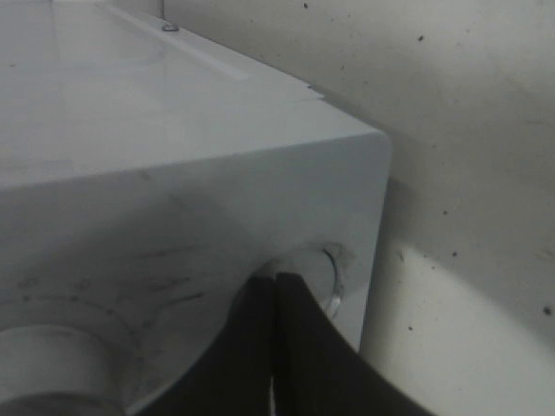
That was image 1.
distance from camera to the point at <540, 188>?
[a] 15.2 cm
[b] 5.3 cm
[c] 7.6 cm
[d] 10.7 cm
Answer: d
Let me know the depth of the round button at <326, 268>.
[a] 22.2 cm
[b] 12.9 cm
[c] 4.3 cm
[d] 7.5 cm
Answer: b
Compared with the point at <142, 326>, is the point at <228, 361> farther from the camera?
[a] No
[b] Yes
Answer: a
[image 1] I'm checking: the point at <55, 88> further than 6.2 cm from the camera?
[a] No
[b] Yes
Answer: b
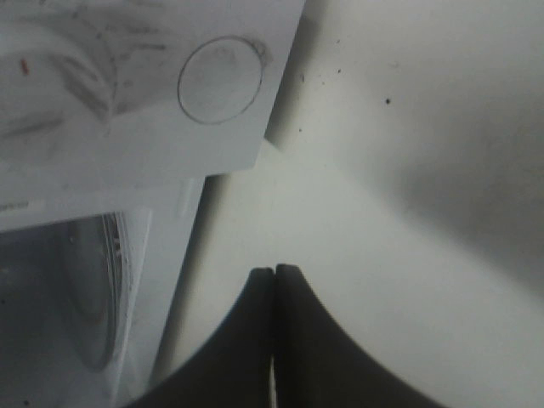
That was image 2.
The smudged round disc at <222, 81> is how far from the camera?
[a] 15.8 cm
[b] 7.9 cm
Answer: a
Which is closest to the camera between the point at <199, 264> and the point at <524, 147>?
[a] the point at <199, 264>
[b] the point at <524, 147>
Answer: b
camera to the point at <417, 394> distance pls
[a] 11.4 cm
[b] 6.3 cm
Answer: b
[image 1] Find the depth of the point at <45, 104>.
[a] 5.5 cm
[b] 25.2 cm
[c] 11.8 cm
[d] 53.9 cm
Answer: c
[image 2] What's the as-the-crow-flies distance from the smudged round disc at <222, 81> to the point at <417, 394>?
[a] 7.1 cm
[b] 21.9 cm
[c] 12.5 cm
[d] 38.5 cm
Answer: c
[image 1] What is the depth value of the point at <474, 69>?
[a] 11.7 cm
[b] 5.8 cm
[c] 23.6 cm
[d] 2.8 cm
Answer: a
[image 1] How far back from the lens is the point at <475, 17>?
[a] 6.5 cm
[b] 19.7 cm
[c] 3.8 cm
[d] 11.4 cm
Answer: d
